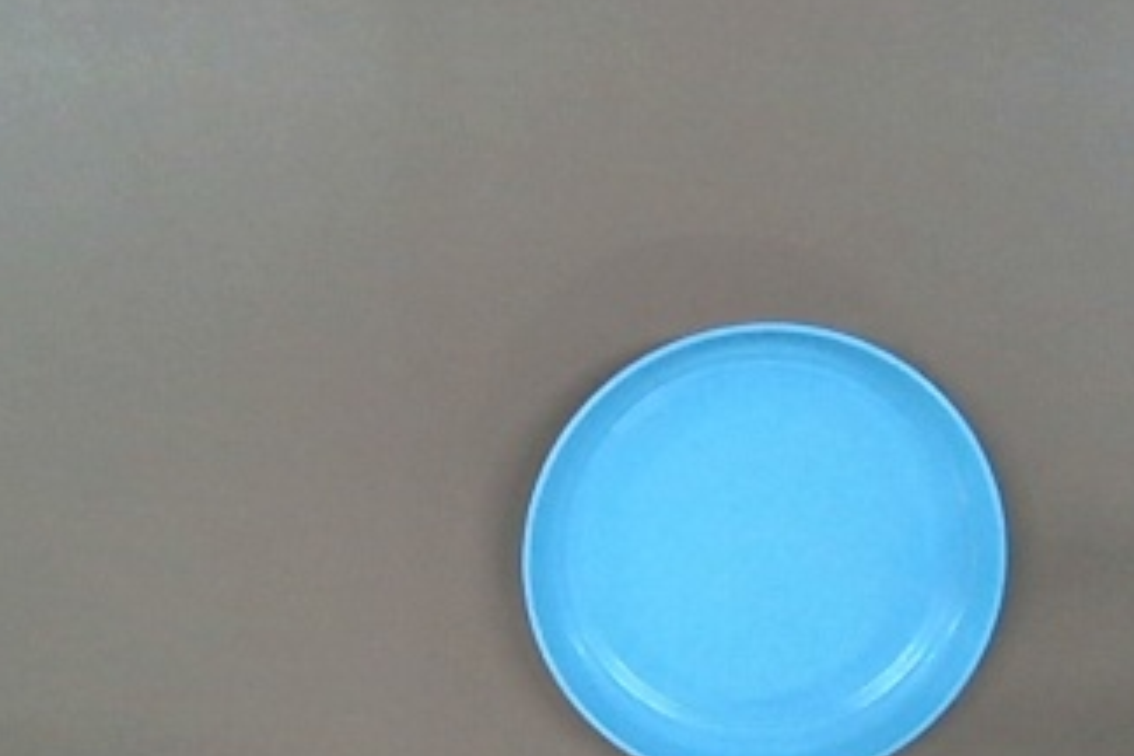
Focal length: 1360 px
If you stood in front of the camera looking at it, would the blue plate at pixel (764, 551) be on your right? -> no
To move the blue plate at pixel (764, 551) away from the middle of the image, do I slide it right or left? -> right
